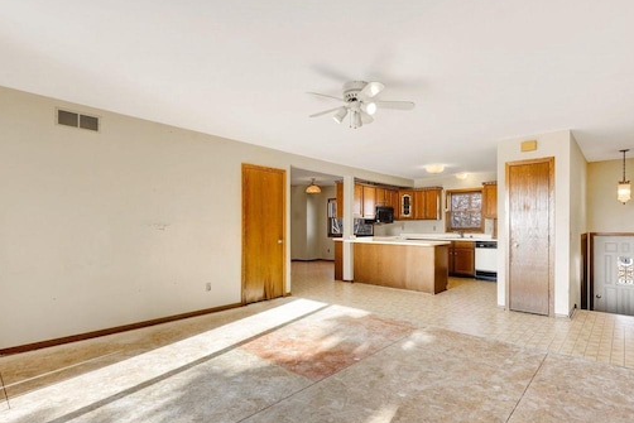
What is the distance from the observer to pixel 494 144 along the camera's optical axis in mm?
5223

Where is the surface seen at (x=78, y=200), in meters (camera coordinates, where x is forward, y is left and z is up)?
(3.63, 2.58, 0.11)

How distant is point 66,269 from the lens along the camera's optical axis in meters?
3.51

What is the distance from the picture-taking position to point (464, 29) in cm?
225

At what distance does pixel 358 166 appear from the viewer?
23.8 ft

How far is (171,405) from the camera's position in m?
2.21

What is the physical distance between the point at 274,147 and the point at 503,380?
14.4 ft

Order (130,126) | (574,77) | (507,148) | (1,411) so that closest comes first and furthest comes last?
(1,411) → (574,77) → (130,126) → (507,148)

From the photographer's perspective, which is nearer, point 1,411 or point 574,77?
point 1,411

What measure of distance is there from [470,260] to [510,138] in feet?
12.2

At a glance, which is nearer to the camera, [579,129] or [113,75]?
[113,75]

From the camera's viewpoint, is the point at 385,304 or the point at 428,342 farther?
the point at 385,304

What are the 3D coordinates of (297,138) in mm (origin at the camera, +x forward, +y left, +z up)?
(4952, 283, 1067)

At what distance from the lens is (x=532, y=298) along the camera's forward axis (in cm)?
447

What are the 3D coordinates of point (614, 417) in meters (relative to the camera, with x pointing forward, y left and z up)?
(1.99, -1.91, -1.32)

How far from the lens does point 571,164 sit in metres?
4.42

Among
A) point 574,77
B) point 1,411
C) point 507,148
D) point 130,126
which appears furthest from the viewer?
point 507,148

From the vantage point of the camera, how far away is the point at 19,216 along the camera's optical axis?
10.8 feet

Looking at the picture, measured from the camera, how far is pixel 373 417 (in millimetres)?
2024

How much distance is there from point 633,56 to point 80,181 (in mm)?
5169

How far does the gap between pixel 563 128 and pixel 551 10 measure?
286 cm

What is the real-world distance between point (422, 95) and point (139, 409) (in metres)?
3.56

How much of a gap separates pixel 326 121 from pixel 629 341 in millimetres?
4180
